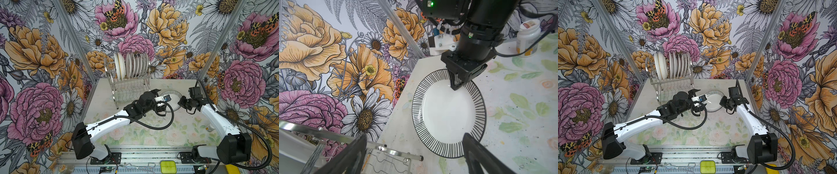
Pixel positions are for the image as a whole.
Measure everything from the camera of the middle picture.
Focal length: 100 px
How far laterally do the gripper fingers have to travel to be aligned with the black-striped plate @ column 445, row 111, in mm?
right: 89 mm
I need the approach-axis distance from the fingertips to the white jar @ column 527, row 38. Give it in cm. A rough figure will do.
26 cm
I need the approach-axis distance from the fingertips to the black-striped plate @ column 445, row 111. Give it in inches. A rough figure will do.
6 in
